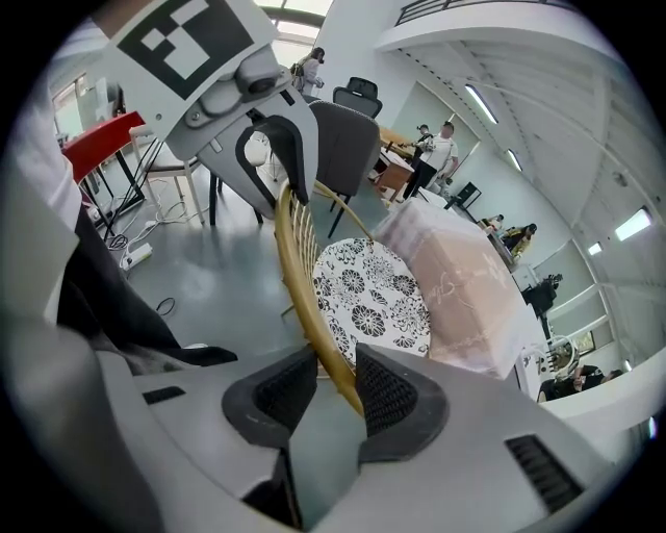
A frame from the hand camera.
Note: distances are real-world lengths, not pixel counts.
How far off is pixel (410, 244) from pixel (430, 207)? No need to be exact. ~18 centimetres
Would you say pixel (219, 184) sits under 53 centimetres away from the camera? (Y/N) N
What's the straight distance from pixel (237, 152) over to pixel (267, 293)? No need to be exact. ~79 centimetres
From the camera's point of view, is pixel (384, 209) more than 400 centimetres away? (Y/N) N
